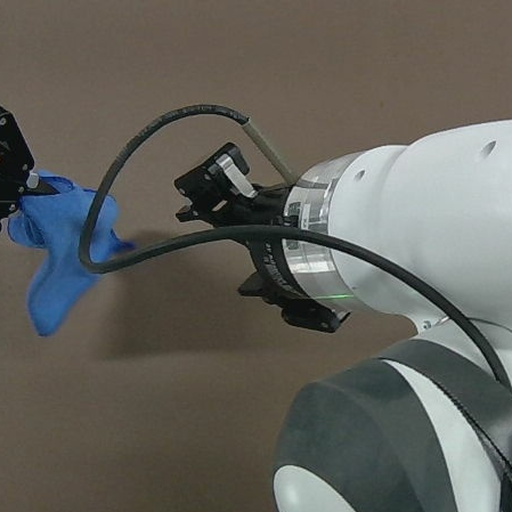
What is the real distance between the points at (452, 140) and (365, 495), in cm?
15.0
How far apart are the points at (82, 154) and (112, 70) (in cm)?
10.2
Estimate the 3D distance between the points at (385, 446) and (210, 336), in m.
0.59
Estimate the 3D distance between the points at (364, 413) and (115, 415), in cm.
61.7
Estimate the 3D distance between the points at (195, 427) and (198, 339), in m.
0.09
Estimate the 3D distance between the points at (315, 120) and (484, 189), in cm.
60.3
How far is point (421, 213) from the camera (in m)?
0.33
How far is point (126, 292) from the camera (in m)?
0.85
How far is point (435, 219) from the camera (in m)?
0.32
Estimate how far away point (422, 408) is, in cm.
30.3
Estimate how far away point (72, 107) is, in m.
0.88
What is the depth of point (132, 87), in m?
0.88
